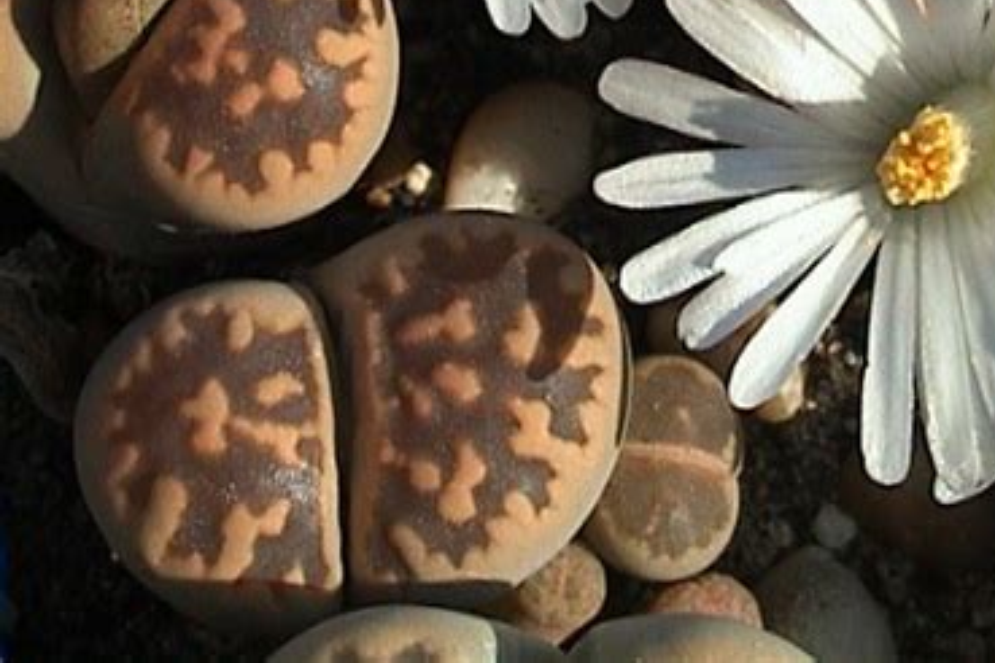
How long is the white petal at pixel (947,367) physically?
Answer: 1.5cm
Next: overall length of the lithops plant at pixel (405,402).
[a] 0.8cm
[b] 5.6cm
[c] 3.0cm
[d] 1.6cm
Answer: c
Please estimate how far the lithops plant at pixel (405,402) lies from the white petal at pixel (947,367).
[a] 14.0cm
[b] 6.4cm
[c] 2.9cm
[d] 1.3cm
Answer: c
